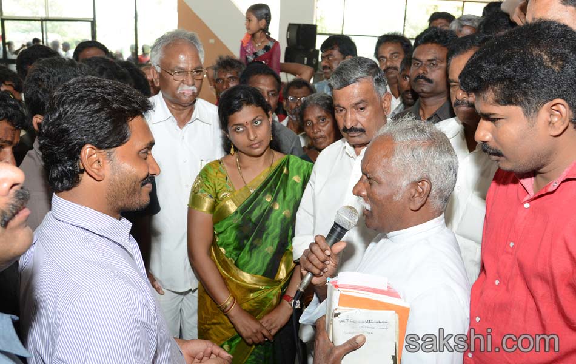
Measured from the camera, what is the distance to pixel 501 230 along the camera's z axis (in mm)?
1538

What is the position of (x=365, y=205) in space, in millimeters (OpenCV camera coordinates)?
(267, 82, 1706)

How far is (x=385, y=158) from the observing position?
161 cm

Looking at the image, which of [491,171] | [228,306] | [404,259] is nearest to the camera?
[404,259]

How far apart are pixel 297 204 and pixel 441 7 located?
427 inches

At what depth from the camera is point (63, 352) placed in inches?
45.5

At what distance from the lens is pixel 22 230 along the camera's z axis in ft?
3.22

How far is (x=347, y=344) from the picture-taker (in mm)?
1200

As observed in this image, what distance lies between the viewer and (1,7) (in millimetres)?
10797

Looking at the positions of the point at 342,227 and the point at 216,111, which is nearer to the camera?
the point at 342,227

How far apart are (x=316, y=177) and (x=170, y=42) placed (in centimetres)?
123

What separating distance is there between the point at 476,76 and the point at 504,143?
207 mm

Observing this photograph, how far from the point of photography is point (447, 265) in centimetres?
150

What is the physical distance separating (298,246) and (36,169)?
1.22 meters

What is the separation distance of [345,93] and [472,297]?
1.17 metres

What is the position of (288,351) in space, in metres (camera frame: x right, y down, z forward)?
(0.00, 0.90, 2.65)

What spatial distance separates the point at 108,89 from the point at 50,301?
614 millimetres

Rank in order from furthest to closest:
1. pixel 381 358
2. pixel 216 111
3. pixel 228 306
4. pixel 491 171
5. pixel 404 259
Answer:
pixel 216 111, pixel 228 306, pixel 491 171, pixel 404 259, pixel 381 358

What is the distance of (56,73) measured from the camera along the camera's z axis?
2201 mm

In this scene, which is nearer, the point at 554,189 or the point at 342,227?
the point at 554,189

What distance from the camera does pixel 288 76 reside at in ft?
23.8

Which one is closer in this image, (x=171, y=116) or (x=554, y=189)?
(x=554, y=189)

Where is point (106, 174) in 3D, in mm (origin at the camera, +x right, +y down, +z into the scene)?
(-517, -22, 1414)
